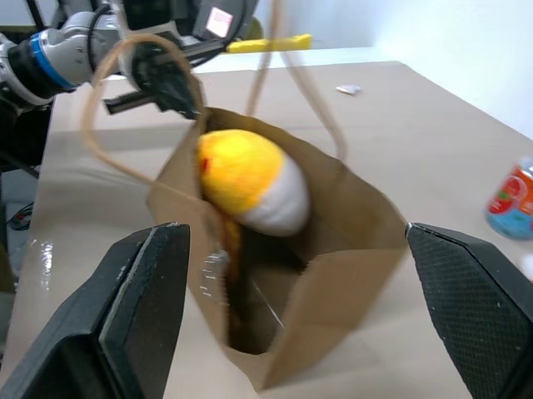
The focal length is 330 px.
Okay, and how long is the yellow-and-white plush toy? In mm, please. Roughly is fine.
97 millimetres

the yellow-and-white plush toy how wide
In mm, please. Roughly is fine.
65 millimetres

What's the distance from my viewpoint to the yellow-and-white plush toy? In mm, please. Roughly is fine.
236 millimetres

